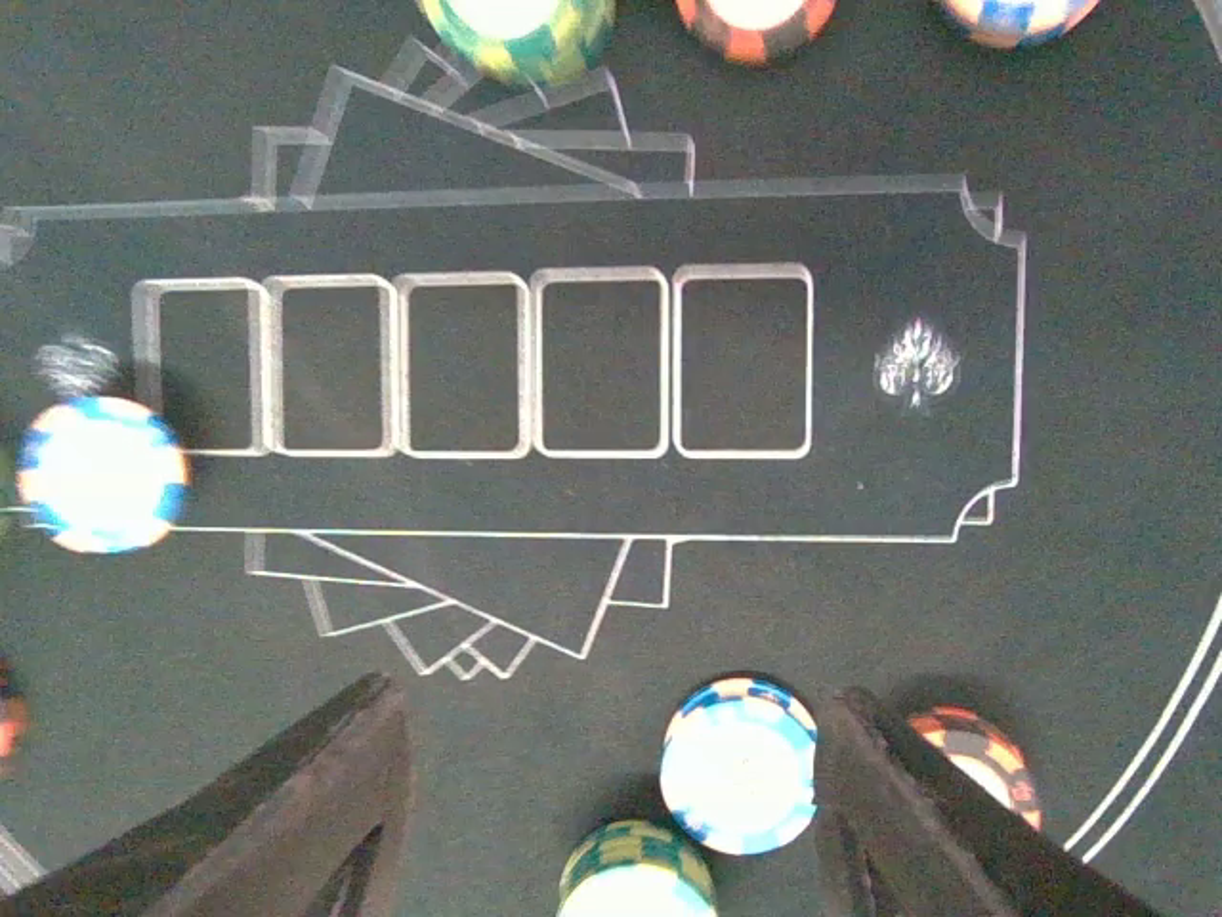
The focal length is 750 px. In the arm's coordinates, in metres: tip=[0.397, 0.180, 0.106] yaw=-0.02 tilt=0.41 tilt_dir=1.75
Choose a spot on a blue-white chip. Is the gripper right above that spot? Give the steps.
Blue-white chip: pixel (104, 472)
Going straight down, the gripper lands at: (655, 570)
Error right in the image ≈ -0.140 m
Error up in the image ≈ 0.024 m
Image right, in the arm's axes = (cos(yaw), sin(yaw)) = (cos(-0.02), sin(-0.02)) = (1.000, -0.020)
Image up, in the arm's axes = (-sin(yaw), cos(yaw)) = (0.020, 1.000)
Move = error right · image right + error up · image up = -0.140 · (1.000, -0.020) + 0.024 · (0.020, 1.000) = (-0.140, 0.027) m
Goal = tip + move = (0.397, 0.180) + (-0.140, 0.027) = (0.257, 0.207) m
Distance to move = √((-0.140)² + 0.027²) = 0.143 m
Lined up (within 0.02 m)? 0.143 ≥ 0.02, so no
